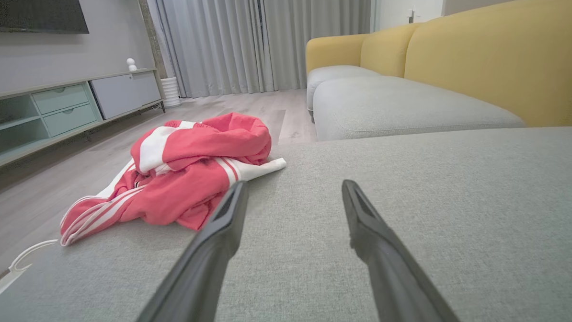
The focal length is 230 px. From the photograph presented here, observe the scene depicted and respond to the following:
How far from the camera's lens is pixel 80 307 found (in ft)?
0.624

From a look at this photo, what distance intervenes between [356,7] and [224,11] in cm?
187.5

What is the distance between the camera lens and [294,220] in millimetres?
249

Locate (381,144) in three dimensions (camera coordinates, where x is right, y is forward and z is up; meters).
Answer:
(0.172, 0.418, 0.029)

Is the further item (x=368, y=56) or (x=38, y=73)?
(x=368, y=56)

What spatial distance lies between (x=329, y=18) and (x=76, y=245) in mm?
3863

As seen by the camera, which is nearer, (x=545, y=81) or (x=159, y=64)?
(x=545, y=81)

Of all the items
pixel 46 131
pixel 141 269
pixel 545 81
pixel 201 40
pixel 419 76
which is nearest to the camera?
pixel 141 269

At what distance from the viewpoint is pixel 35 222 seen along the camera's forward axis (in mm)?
992

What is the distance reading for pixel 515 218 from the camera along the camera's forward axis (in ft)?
0.701

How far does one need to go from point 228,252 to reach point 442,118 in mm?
741

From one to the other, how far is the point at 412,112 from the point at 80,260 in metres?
0.780

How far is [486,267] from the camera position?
0.578 ft

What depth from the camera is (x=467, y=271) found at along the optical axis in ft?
0.575

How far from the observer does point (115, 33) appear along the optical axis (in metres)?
2.594

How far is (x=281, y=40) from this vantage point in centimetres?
351.0

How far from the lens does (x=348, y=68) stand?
2234mm

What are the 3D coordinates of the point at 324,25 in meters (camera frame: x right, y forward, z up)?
(0.554, 3.399, 1.967)

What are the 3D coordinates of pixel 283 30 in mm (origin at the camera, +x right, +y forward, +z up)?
(-35, 3457, 1901)

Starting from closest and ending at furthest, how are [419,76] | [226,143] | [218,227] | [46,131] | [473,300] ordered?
[218,227] < [473,300] < [226,143] < [419,76] < [46,131]

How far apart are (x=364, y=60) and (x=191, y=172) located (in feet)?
8.737

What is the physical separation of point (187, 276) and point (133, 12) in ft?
12.708

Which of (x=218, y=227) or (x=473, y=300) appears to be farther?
(x=473, y=300)
